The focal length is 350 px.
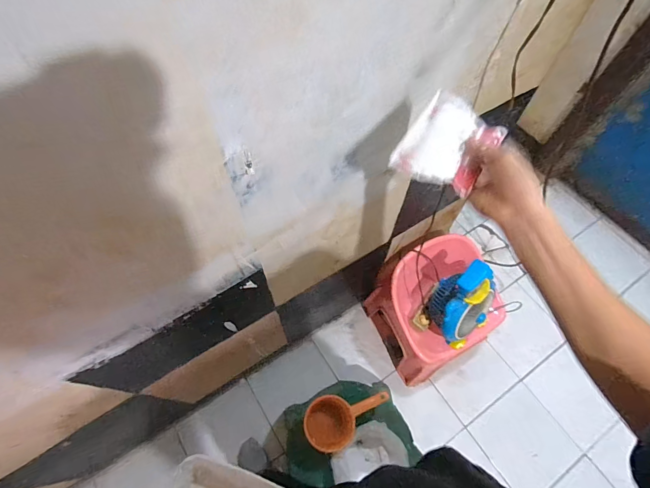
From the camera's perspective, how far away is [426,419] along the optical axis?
4.211ft

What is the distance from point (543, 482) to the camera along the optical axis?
1.180 meters

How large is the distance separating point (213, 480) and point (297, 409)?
2.350 feet

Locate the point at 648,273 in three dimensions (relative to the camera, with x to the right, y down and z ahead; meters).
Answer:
(1.471, 0.135, 1.593)

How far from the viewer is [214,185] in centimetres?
46.1

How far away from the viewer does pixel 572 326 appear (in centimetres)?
37.9

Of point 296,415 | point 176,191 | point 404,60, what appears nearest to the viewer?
point 176,191

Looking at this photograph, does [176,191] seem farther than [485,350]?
No

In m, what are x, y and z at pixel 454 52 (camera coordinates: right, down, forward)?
(0.195, -0.289, 0.529)

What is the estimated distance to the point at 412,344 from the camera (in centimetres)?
112.7

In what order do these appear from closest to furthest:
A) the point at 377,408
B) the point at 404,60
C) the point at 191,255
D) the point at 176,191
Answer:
1. the point at 176,191
2. the point at 404,60
3. the point at 191,255
4. the point at 377,408

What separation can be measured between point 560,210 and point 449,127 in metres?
1.625

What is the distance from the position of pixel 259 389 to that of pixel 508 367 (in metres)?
0.959

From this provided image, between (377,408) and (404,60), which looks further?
(377,408)

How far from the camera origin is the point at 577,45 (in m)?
1.275

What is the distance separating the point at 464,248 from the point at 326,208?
0.693m

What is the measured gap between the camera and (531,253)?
394mm

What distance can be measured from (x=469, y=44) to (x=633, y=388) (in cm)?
49.4

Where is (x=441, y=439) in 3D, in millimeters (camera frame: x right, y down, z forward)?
(418, 699, 1256)

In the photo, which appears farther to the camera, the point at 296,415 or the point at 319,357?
the point at 319,357

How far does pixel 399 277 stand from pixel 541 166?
113.1 centimetres

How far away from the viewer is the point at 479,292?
0.980 metres

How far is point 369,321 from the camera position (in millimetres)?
1426
